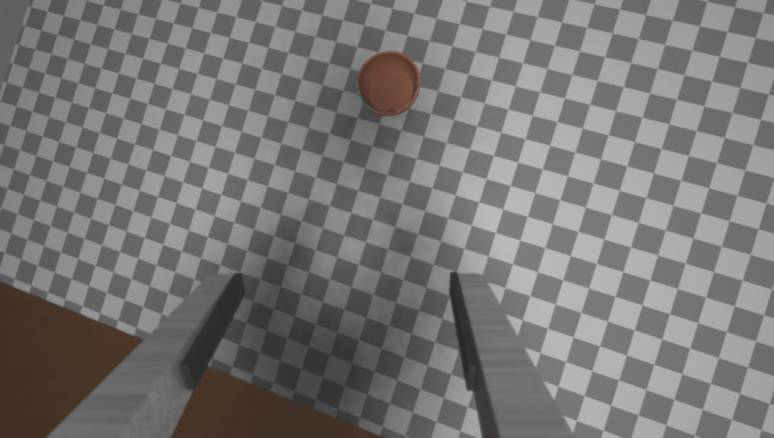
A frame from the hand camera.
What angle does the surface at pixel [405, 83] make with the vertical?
about 90°
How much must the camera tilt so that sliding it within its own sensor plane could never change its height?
about 9°
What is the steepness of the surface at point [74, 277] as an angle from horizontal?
about 0°
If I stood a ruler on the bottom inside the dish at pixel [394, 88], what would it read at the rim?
about 1.6 cm
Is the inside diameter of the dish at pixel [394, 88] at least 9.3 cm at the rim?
no
